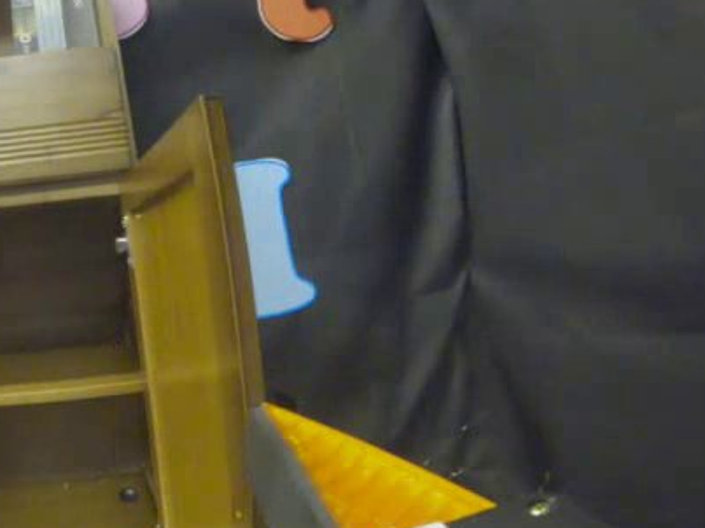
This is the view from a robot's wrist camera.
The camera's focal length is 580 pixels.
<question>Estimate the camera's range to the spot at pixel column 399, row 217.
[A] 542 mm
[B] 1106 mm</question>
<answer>B</answer>
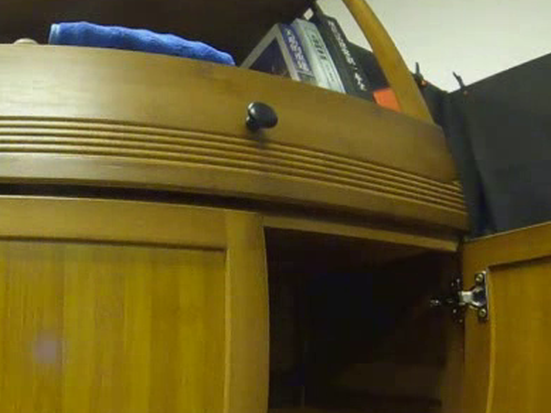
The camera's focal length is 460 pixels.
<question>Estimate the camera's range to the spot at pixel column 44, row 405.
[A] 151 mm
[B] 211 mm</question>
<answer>B</answer>
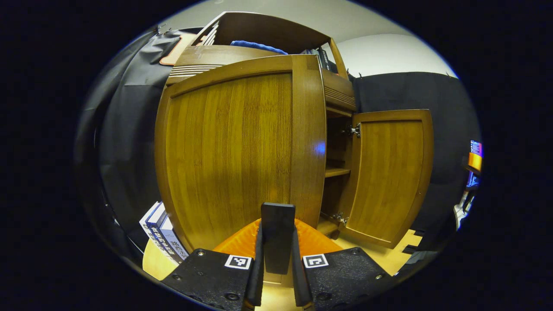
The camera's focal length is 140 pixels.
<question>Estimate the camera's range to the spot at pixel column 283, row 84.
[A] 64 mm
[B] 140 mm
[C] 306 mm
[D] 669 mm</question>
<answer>B</answer>
